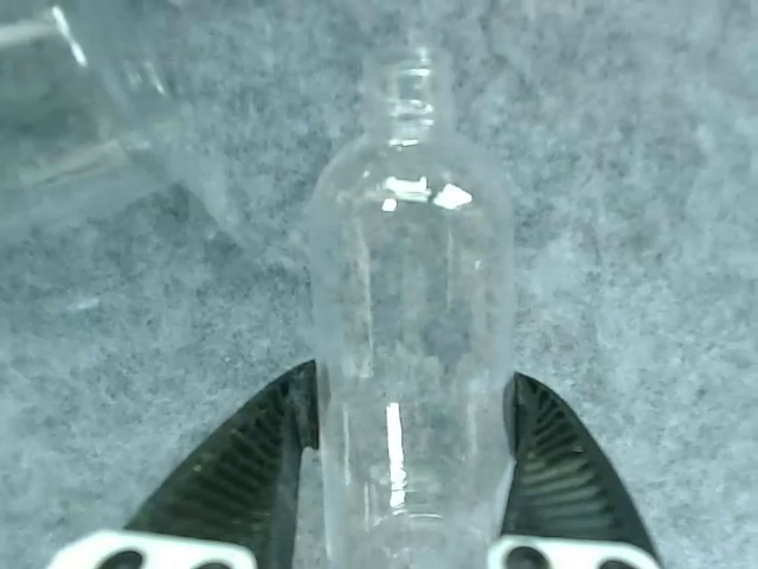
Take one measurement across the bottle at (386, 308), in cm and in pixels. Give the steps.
Physical size ~ 4.9 cm
Edge pixels: (314, 310), (513, 306)
Size in pixels = sqrt((513 - 314)**2 + (310 - 306)**2) = 199 px
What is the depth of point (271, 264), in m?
0.128
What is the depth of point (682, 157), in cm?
12.7
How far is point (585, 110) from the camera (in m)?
0.125
